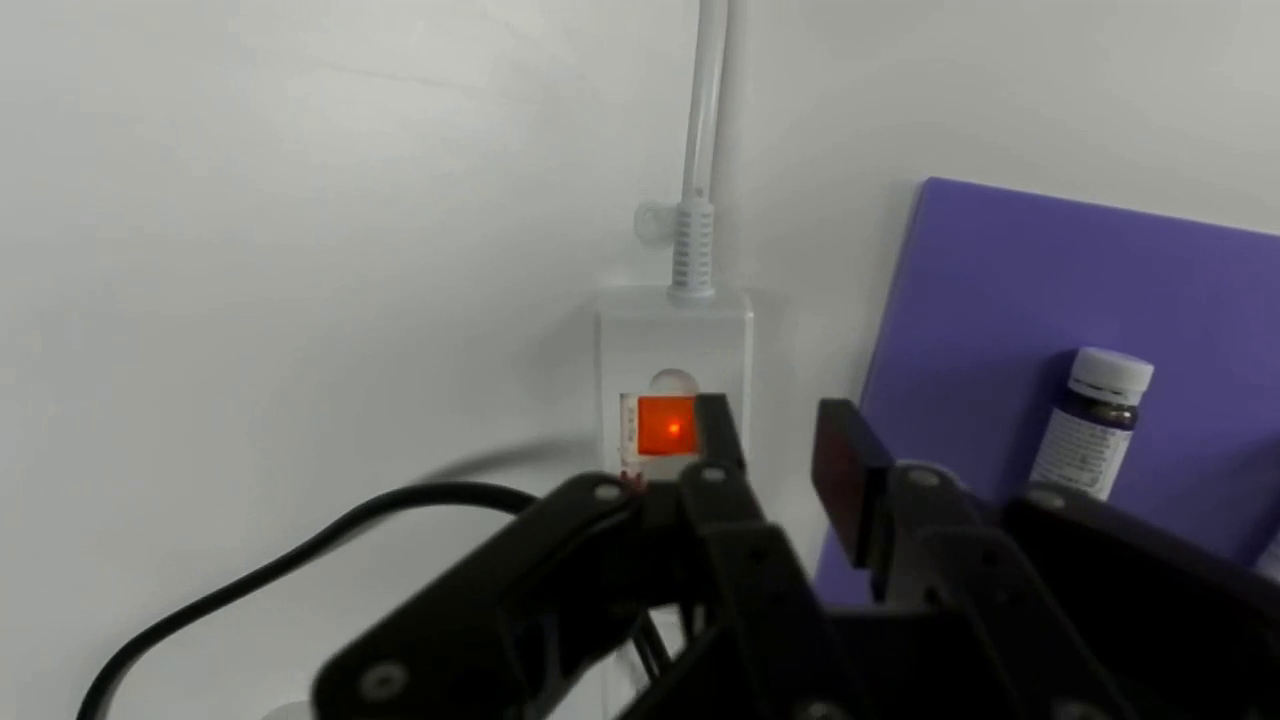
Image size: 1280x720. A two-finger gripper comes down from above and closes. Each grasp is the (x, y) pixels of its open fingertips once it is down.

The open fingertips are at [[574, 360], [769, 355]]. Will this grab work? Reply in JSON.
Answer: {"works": true}

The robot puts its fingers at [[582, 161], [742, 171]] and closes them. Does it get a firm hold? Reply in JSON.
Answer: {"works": false, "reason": "off_balance"}

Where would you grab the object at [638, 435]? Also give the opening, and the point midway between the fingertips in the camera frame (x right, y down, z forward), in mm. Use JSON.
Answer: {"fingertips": [[549, 286], [799, 285]], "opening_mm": 84, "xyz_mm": [10, -26, 246]}

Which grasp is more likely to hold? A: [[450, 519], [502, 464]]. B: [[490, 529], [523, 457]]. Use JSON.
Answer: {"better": "B", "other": "slips"}

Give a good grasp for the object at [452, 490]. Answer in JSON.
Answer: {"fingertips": [[472, 453], [478, 529]]}

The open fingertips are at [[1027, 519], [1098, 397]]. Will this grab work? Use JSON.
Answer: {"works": false, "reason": "finger_hits_object"}

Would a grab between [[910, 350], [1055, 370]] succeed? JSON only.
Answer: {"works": false, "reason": "misses"}

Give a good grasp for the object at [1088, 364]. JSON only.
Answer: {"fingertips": [[1002, 398], [1152, 422]]}

